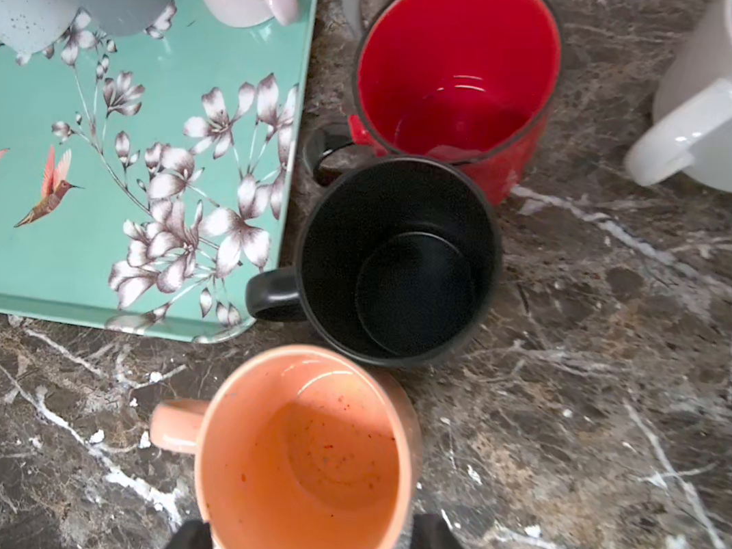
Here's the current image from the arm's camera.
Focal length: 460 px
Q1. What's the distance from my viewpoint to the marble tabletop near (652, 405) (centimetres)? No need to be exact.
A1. It's about 24cm away.

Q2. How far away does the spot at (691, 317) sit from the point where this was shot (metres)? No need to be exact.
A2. Around 0.25m.

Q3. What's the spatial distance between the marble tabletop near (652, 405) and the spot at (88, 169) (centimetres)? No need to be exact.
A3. ~39cm

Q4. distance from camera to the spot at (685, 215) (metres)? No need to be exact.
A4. About 0.26m.

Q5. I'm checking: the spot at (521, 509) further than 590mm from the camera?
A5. no

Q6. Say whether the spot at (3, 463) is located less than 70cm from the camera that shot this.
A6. yes

